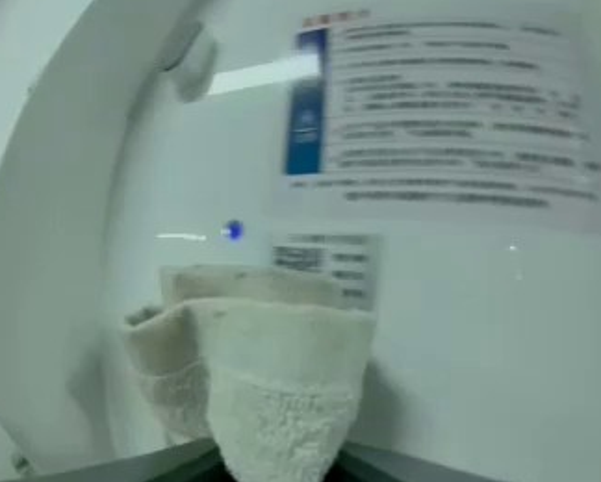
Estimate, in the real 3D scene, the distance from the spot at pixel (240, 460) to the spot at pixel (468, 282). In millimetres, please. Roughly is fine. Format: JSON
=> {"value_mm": 99}
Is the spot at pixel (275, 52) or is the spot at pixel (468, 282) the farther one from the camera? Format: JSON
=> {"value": "spot at pixel (275, 52)"}
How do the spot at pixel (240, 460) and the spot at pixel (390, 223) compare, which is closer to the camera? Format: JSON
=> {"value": "spot at pixel (240, 460)"}
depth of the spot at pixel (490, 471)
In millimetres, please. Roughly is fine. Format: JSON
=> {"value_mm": 78}
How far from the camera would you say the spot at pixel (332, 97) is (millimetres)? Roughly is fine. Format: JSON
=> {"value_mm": 123}
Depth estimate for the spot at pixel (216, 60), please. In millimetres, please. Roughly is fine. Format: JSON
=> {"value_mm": 144}
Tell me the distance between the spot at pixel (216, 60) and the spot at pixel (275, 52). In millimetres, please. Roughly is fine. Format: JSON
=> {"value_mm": 35}
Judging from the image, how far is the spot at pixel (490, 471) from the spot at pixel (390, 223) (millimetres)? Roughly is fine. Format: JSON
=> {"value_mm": 110}
